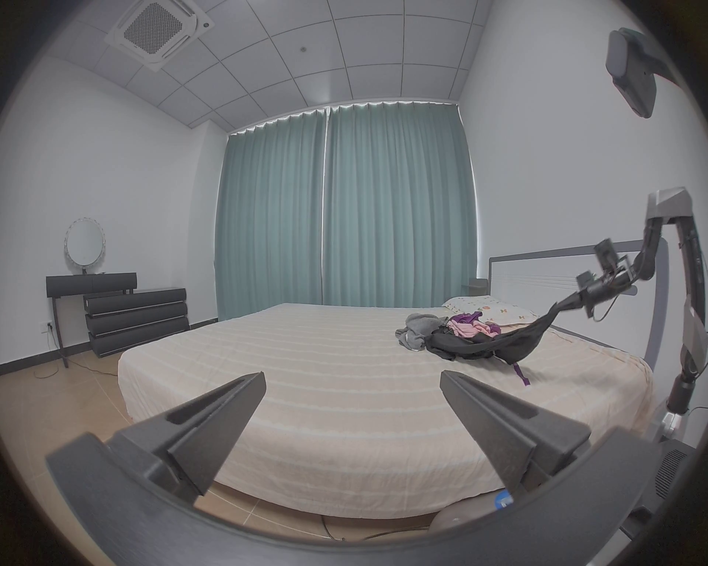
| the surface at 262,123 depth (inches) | 82.9 |
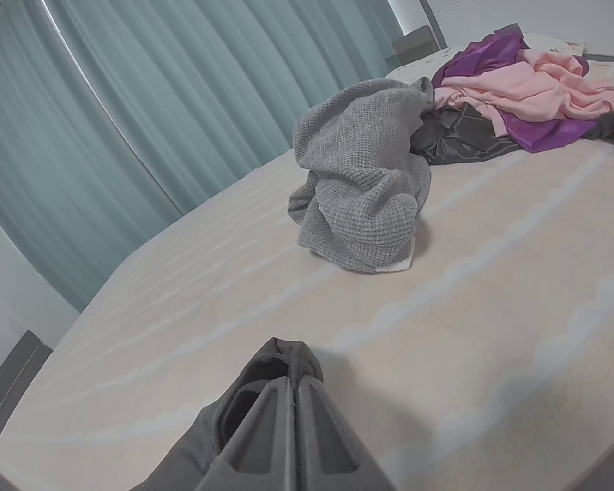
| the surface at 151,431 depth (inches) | 5.5 |
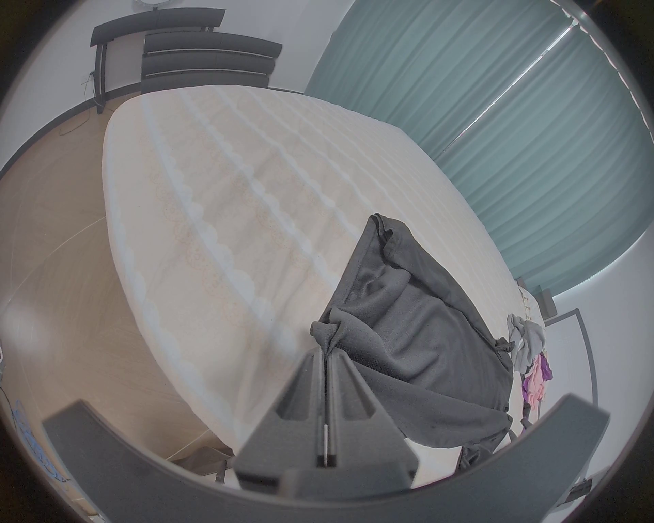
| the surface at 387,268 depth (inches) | 8.3 |
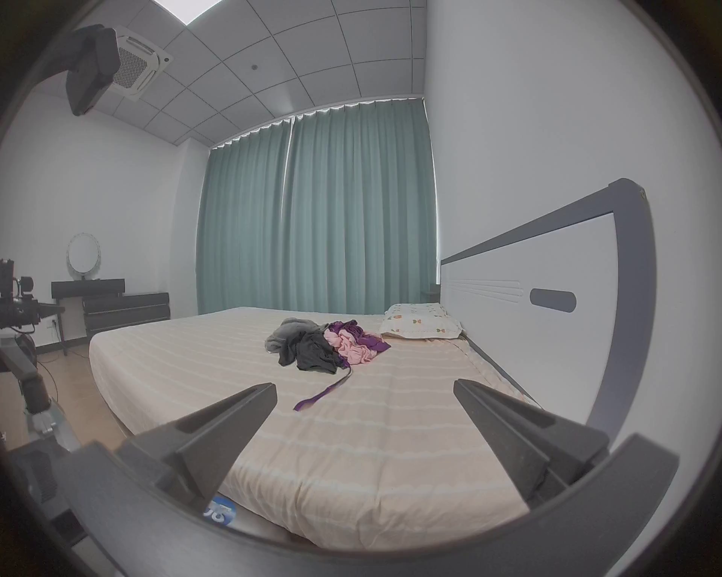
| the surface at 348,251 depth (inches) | 78.4 |
